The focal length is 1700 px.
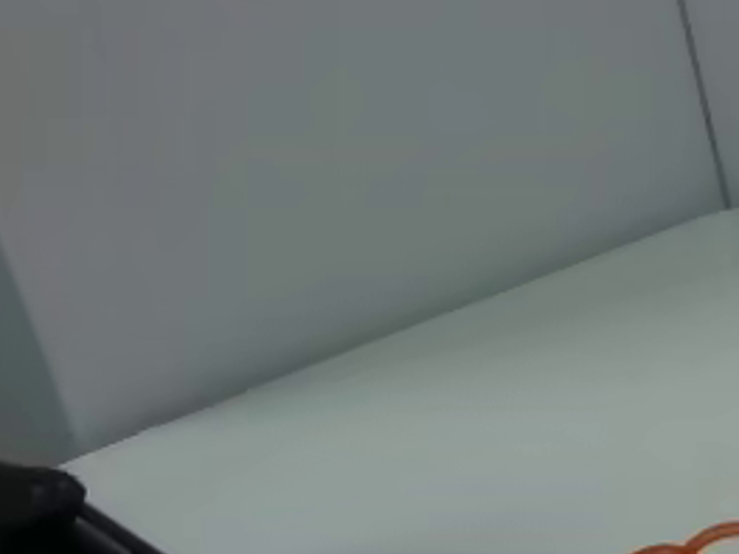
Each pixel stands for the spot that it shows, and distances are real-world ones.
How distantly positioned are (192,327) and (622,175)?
25.8 centimetres

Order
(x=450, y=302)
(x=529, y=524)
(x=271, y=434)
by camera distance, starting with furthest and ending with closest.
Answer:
(x=450, y=302) > (x=271, y=434) > (x=529, y=524)

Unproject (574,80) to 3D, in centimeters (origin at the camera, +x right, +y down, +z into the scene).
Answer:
(11.3, -10.9, 94.0)

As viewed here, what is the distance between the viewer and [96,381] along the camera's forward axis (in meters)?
0.90

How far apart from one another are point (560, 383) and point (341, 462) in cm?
10.8

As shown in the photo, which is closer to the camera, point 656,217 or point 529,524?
point 529,524

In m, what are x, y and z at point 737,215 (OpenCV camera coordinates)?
(0.209, -0.035, 0.959)

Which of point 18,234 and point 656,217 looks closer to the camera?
point 18,234

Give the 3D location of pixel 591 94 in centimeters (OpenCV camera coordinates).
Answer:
(12.3, -10.1, 94.5)

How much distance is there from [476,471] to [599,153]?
29.7 cm

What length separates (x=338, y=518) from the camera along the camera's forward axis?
27.99 inches

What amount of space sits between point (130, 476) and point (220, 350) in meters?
0.10

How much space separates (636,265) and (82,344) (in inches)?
11.82

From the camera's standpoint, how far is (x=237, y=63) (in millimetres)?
883

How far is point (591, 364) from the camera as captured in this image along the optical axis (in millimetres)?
797

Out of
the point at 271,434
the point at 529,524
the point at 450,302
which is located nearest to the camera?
the point at 529,524

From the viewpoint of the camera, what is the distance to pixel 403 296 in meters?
0.94

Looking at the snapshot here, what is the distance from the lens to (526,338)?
861mm

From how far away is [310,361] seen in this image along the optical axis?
3.058 feet

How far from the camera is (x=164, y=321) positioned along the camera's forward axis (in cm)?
90.3

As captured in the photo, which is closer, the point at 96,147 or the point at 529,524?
the point at 529,524

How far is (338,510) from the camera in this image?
28.25 inches

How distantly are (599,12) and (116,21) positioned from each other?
0.26 m
